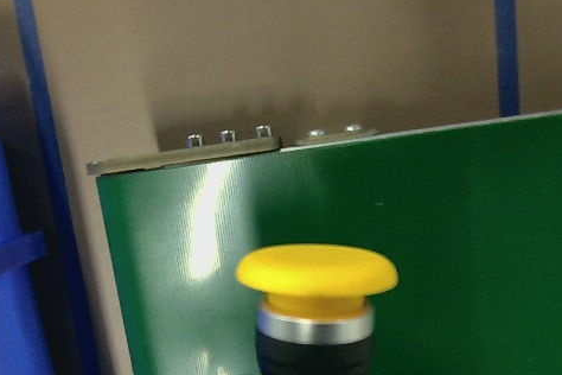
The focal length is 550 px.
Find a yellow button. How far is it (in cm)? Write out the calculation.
Location: (307, 280)
Edges: (240, 281), (397, 281)
Size in pixels = 397 - 240 = 157 px
True size ~ 4.2 cm
Depth = focal length * true size / size in pixels = 550 * 4.2 / 157 = 14.7 cm
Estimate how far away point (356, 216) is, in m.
0.221
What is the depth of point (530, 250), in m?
0.219
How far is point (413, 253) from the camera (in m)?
0.222
